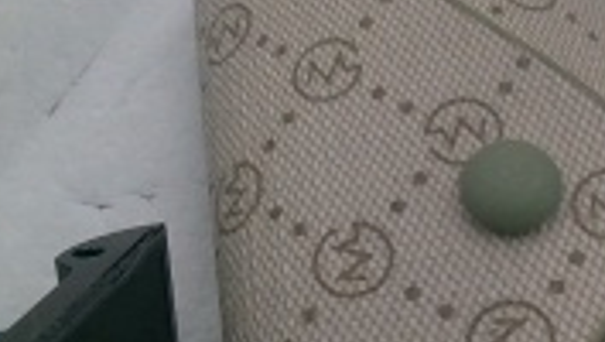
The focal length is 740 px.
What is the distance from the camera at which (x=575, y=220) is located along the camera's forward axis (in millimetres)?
73

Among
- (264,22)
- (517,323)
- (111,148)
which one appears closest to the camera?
(517,323)

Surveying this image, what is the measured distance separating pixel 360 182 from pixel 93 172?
5.4 centimetres

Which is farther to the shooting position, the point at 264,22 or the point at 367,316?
the point at 264,22

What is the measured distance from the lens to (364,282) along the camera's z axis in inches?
2.92

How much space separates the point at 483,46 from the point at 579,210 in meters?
0.02

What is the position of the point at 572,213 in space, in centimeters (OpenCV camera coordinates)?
(2.7, 0.4, 7.3)

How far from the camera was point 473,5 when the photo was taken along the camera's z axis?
96mm

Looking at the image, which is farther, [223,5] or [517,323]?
[223,5]

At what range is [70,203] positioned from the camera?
4.58 inches

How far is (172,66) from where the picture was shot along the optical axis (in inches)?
5.08

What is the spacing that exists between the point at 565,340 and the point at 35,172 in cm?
8.5

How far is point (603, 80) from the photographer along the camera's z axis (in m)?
0.09

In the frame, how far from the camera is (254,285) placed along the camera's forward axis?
0.08 metres

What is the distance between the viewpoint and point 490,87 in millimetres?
82

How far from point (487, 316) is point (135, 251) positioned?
0.128 ft

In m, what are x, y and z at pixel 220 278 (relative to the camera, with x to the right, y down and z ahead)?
(-0.009, 0.013, 0.087)

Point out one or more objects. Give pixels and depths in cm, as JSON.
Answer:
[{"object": "beige monogram key pouch", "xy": [425, 193], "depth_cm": 7.7}]
